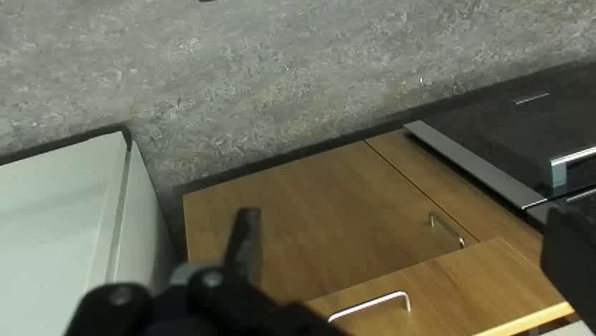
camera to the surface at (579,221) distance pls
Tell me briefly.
About 143 mm from the camera.

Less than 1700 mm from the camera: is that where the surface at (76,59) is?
yes

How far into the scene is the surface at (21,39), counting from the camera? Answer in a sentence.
The surface at (21,39) sits about 1156 mm away.

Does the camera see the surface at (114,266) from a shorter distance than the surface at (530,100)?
yes

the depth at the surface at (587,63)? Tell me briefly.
About 1447 mm.

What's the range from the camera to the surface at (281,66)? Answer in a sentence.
It's 1285 mm away.

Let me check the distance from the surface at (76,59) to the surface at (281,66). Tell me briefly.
Around 473 mm.

